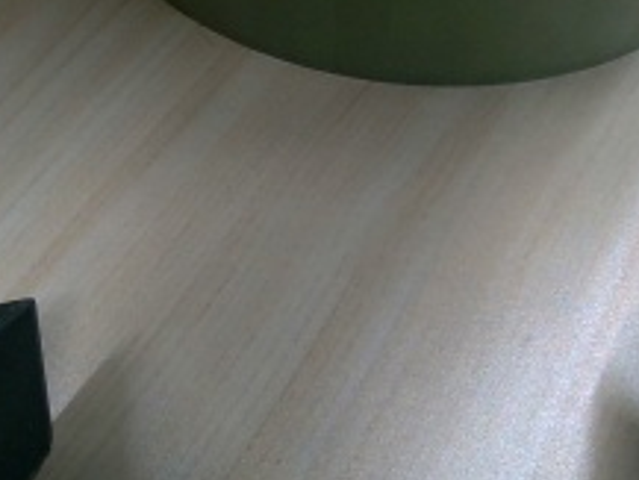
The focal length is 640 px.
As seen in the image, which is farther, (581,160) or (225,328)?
(581,160)

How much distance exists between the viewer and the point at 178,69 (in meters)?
0.13

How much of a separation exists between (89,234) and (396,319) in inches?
2.18

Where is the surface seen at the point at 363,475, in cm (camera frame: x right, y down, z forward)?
(0.6, 3.5, 9.3)

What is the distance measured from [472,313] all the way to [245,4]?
0.236 feet

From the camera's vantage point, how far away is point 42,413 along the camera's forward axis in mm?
81

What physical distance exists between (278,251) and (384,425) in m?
0.04

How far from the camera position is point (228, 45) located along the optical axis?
0.14 m

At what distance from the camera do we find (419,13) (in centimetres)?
11.5

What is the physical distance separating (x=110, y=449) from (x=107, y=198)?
1.79 inches

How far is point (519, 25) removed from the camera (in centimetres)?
11.7

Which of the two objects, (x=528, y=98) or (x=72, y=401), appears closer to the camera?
(x=72, y=401)

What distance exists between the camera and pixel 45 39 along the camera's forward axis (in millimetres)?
135

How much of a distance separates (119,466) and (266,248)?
0.140 ft

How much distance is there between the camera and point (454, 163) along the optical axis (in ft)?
0.40

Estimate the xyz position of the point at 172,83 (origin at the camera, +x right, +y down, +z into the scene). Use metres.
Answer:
(-0.030, -0.031, 0.130)

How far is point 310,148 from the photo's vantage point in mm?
123

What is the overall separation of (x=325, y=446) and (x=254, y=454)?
11mm

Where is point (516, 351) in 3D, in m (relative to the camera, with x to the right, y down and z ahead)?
(0.032, 0.018, 0.104)

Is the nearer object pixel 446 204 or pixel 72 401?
pixel 72 401

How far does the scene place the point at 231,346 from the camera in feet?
0.34
